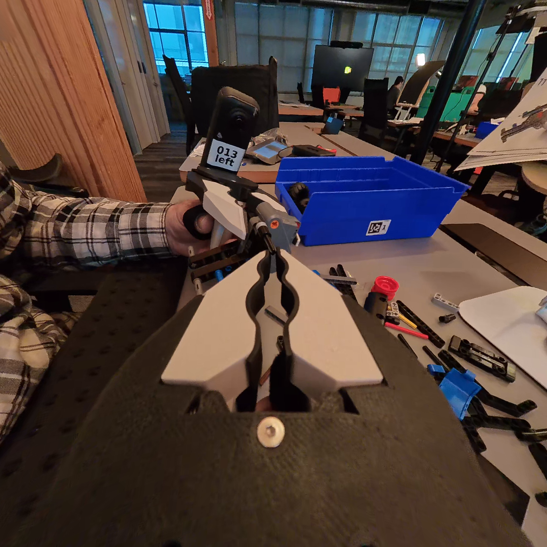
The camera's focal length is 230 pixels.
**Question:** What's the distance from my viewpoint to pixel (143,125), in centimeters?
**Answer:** 396.8

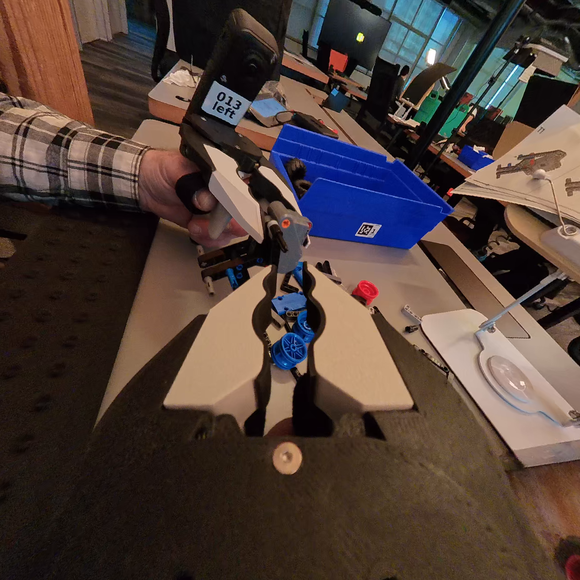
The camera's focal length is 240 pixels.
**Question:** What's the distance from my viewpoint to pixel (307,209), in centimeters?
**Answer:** 36.8

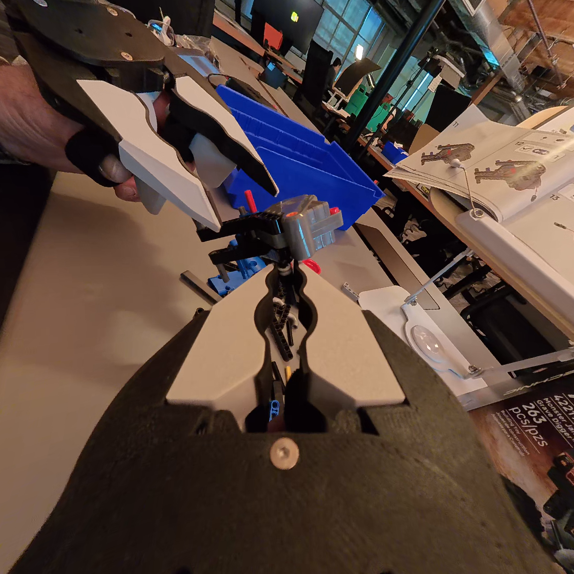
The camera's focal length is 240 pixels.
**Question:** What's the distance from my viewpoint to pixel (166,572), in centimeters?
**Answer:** 3.6

